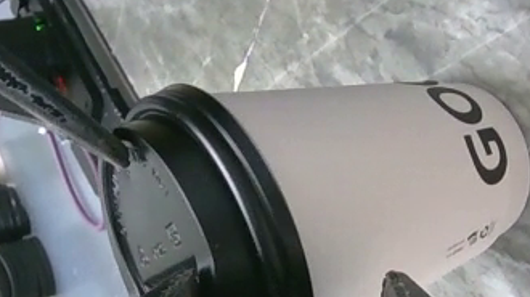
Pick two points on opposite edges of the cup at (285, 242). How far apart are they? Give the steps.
Physical size ≈ 11.9 cm
Edges: (117, 244), (496, 240)
Size in pixels = √((496 − 117)² + (244 − 240)²) = 379 px
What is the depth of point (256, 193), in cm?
14.3
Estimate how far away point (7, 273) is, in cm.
81.9
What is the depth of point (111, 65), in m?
0.498
